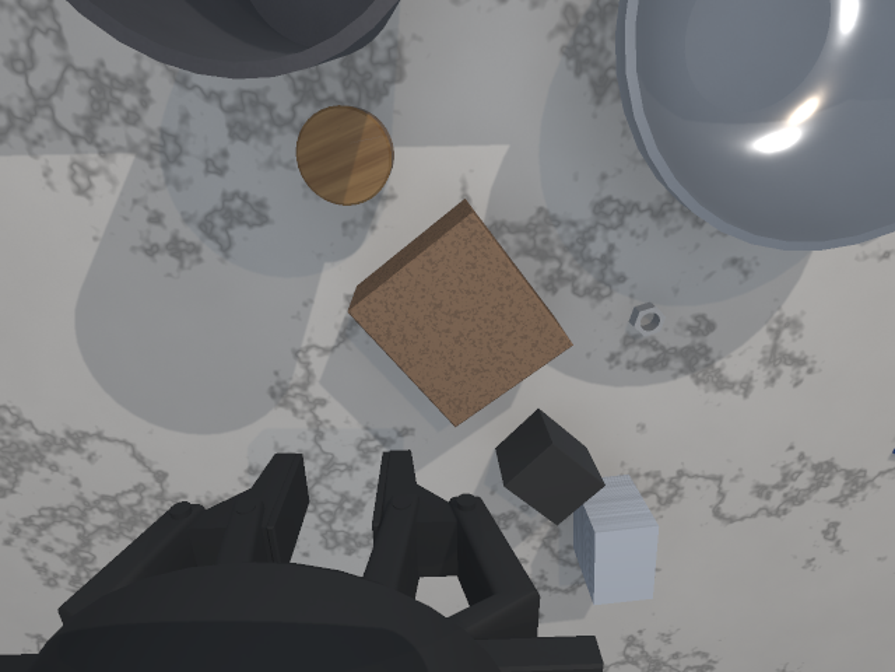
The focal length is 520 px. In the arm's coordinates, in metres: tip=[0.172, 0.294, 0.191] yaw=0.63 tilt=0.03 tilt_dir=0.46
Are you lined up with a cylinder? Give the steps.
Cylinder: pixel (344, 154)
Going straight down, the gripper lands at: (373, 339)
Offset right in the image ≈ -0.003 m
Offset up in the image ≈ 0.083 m
Image right, in the arm's axes = (cos(yaw), sin(yaw)) = (cos(0.63), sin(0.63)) = (0.808, 0.589)
Image up, in the arm's axes = (-sin(yaw), cos(yaw)) = (-0.589, 0.808)
Move = offset right · image right + offset up · image up = -0.003 · (0.808, 0.589) + 0.083 · (-0.589, 0.808) = (-0.051, 0.065) m
Target = tip + move = (0.172, 0.294) + (-0.051, 0.065) = (0.121, 0.359) m
Distance to move = √((-0.051)² + 0.065²) = 0.083 m
Lined up (within 0.02 m)? 0.083 ≥ 0.02, so no
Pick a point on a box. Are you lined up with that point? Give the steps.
Box: pixel (457, 315)
Going straight down, the gripper lands at: (373, 339)
Offset right in the image ≈ 0.036 m
Offset up in the image ≈ 0.024 m
Image right, in the arm's axes = (cos(yaw), sin(yaw)) = (cos(0.63), sin(0.63)) = (0.808, 0.589)
Image up, in the arm's axes = (-sin(yaw), cos(yaw)) = (-0.589, 0.808)
Move = offset right · image right + offset up · image up = 0.036 · (0.808, 0.589) + 0.024 · (-0.589, 0.808) = (0.015, 0.041) m
Target = tip + move = (0.172, 0.294) + (0.015, 0.041) = (0.187, 0.335) m
Distance to move = √(0.015² + 0.041²) = 0.044 m
Lined up (within 0.02 m)? 0.044 ≥ 0.02, so no
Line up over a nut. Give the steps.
Nut: pixel (650, 326)
Going straight down, the gripper lands at: (373, 339)
Offset right in the image ≈ 0.127 m
Offset up in the image ≈ 0.003 m
Image right, in the arm's axes = (cos(yaw), sin(yaw)) = (cos(0.63), sin(0.63)) = (0.808, 0.589)
Image up, in the arm's axes = (-sin(yaw), cos(yaw)) = (-0.589, 0.808)
Move = offset right · image right + offset up · image up = 0.127 · (0.808, 0.589) + 0.003 · (-0.589, 0.808) = (0.101, 0.077) m
Target = tip + move = (0.172, 0.294) + (0.101, 0.077) = (0.273, 0.371) m
Distance to move = √(0.101² + 0.077²) = 0.127 m
Already lined up (within 0.02 m)? 0.127 ≥ 0.02, so no
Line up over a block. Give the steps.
Block: pixel (547, 468)
Going straight down, the gripper lands at: (373, 339)
Offset right in the image ≈ 0.076 m
Offset up in the image ≈ -0.052 m
Image right, in the arm's axes = (cos(yaw), sin(yaw)) = (cos(0.63), sin(0.63)) = (0.808, 0.589)
Image up, in the arm's axes = (-sin(yaw), cos(yaw)) = (-0.589, 0.808)
Move = offset right · image right + offset up · image up = 0.076 · (0.808, 0.589) + (-0.052) · (-0.589, 0.808) = (0.092, 0.003) m
Target = tip + move = (0.172, 0.294) + (0.092, 0.003) = (0.264, 0.297) m
Distance to move = √(0.092² + 0.003²) = 0.092 m
Already lined up (within 0.02 m)? 0.092 ≥ 0.02, so no
